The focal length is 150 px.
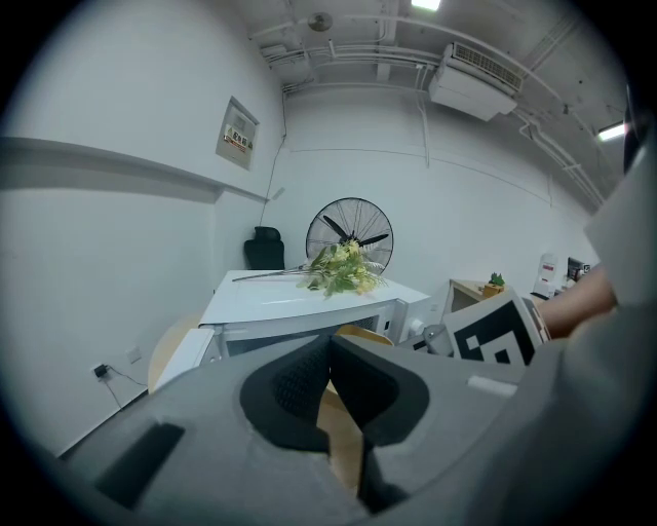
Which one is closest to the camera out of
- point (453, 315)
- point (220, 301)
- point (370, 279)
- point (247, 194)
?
point (453, 315)

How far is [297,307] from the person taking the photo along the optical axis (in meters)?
0.237

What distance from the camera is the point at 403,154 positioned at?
1.503 meters

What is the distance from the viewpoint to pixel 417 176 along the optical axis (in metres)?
1.520

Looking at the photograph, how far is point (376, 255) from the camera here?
1.369m

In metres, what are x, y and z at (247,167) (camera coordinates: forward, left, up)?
(1.275, 0.781, 0.894)

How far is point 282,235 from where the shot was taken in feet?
6.031

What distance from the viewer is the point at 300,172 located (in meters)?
1.715

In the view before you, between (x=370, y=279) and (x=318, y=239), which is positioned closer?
(x=370, y=279)

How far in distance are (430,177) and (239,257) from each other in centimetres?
229.8

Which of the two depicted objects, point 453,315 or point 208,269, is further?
point 208,269

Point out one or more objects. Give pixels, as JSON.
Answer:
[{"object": "container", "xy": [362, 334]}]

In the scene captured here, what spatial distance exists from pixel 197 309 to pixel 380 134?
2.618m

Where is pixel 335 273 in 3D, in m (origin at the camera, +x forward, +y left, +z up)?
(0.331, -0.014, -0.029)

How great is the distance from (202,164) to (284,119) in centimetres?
153.1

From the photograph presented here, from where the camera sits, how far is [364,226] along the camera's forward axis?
1.293m

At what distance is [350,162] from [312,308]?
72.86 inches

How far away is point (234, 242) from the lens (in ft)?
4.470
